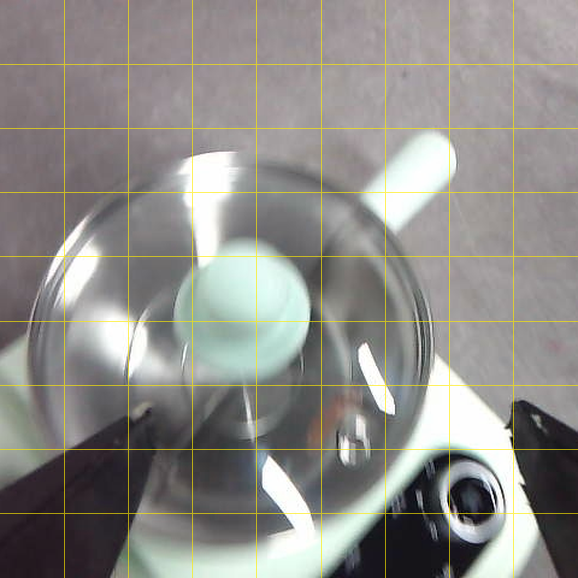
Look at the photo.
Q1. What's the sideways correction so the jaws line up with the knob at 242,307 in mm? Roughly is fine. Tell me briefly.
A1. Maybe 31 millimeters to the left.

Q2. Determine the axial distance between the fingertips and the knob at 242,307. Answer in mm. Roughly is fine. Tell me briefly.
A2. 62 millimeters or so.

